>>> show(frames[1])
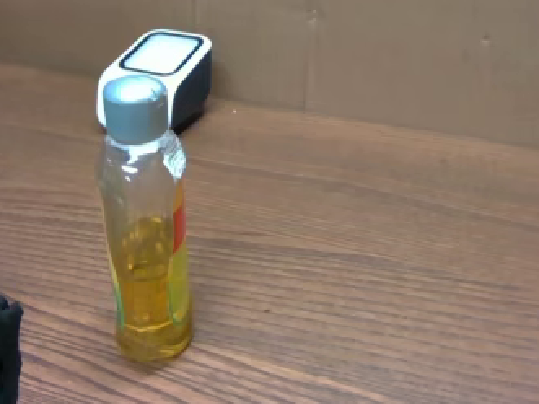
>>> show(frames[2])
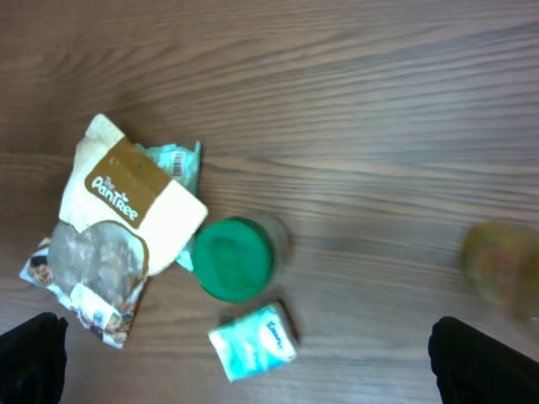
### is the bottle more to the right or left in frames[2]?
right

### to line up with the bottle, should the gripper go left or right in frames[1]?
left

